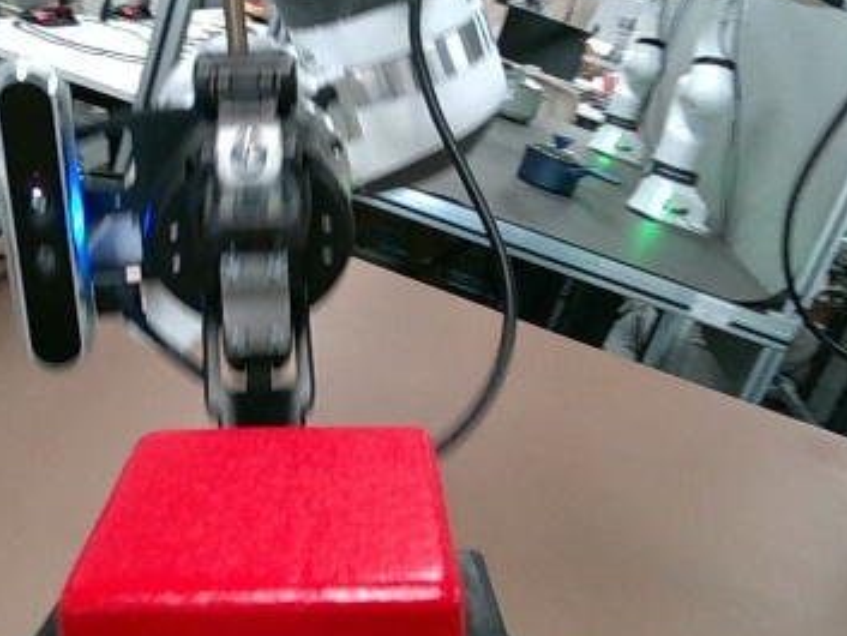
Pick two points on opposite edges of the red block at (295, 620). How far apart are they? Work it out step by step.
Physical size: about 4.8 cm
Opposite edges: (61, 620), (464, 620)
Size in pixels = 464 - 61 = 403 px
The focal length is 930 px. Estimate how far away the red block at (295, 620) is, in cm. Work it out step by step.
Depth = focal length * physical size / size in pixels = 930 * 4.8 / 403 = 11.1 cm
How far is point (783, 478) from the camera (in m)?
1.044
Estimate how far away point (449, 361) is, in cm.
106.9
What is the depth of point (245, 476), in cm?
13.9
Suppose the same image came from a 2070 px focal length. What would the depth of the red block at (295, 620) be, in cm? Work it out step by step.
Depth = focal length * physical size / size in pixels = 2070 * 4.8 / 403 = 24.7 cm
